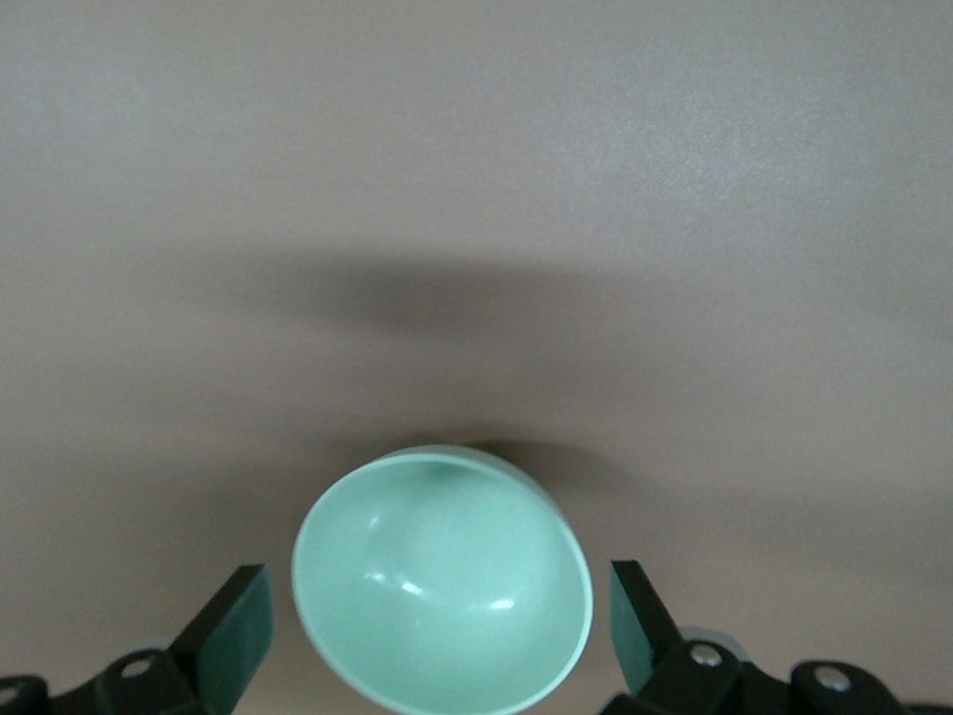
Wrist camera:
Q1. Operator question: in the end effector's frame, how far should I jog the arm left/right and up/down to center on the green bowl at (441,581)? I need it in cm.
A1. left by 0.8 cm, down by 7.0 cm

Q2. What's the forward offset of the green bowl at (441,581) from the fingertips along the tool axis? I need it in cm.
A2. 12.6 cm

